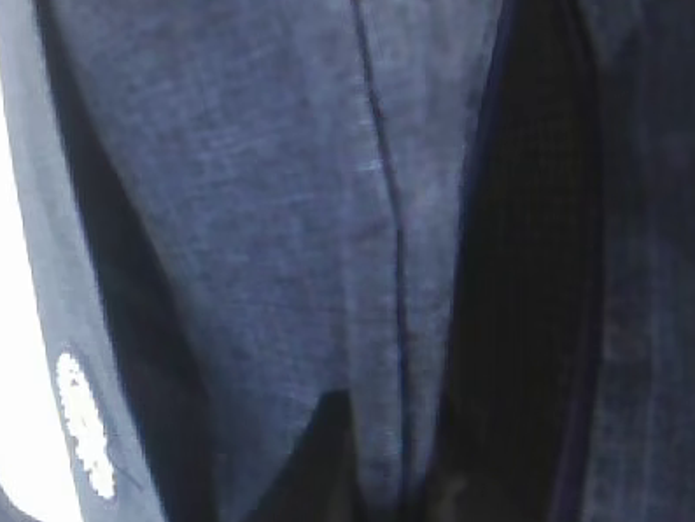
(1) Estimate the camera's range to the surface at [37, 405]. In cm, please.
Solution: The depth is 32.2 centimeters.
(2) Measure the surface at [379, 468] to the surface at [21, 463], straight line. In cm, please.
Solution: The distance is about 26.8 centimeters.
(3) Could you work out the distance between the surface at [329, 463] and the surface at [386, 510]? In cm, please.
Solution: That's roughly 0.8 centimeters.
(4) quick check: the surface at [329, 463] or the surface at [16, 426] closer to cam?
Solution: The closer one is the surface at [329, 463].
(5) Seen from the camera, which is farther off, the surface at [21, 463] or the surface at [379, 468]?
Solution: The surface at [21, 463], I'd say.
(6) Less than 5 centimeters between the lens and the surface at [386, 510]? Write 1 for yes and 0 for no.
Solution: 0
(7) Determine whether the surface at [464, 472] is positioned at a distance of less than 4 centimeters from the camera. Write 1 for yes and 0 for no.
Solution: 0
